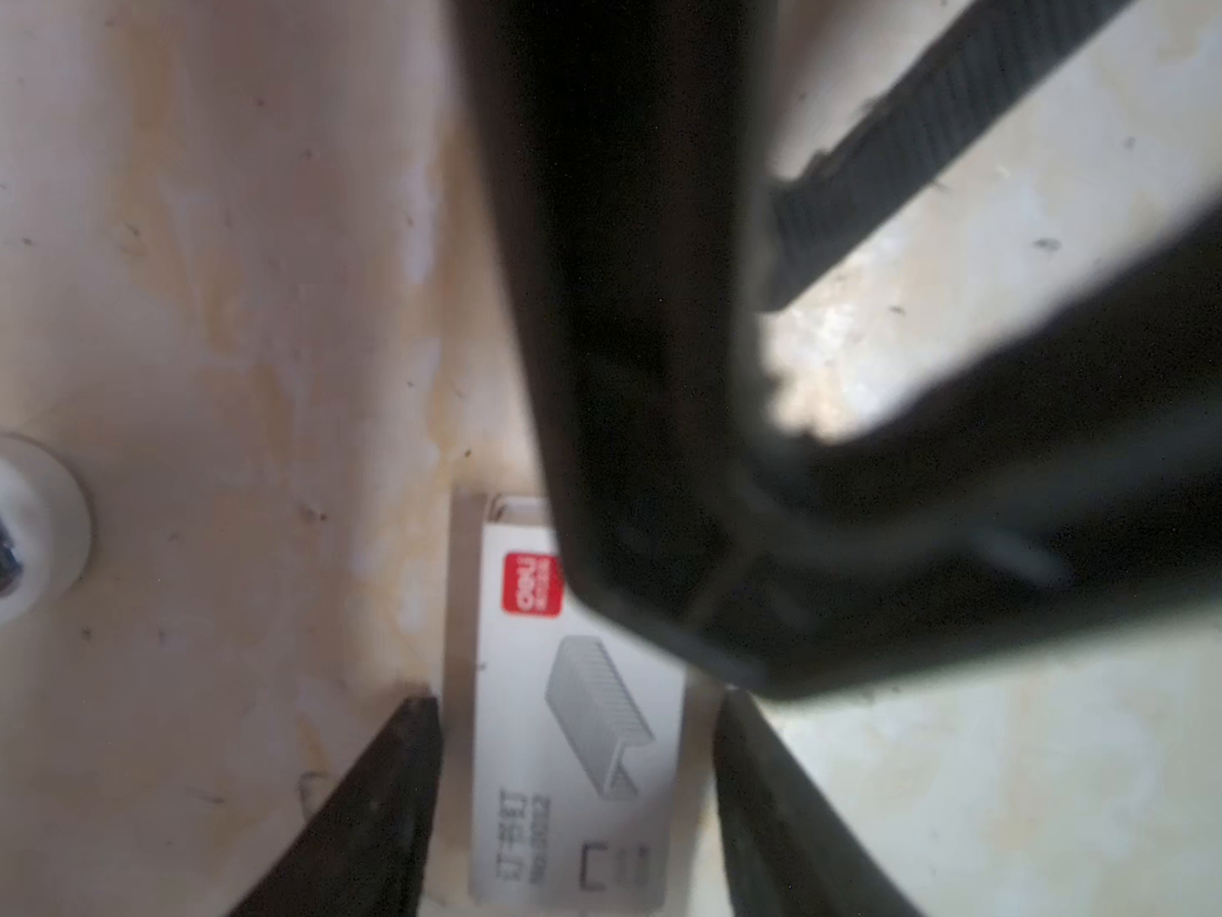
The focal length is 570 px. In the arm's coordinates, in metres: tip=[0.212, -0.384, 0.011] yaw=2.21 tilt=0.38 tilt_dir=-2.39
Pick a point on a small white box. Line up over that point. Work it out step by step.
Small white box: pixel (576, 690)
Spot straight below the gripper: (569, 735)
Gap right in the picture ≈ 0.002 m
Gap up in the picture ≈ 0.012 m
Picture right, in the arm's axes = (cos(yaw), sin(yaw)) = (cos(2.21), sin(2.21)) = (-0.597, 0.803)
Picture up, in the arm's axes = (-sin(yaw), cos(yaw)) = (-0.803, -0.597)
Move = gap right × picture right + gap up × picture up = 0.002 × (-0.597, 0.803) + 0.012 × (-0.803, -0.597) = (-0.011, -0.006) m
New position = tip + move = (0.212, -0.384) + (-0.011, -0.006) = (0.201, -0.390) m
Distance to move = √((-0.011)² + (-0.006)²) = 0.013 m
Already lined up (within 0.02 m)? 0.013 < 0.02, so yes
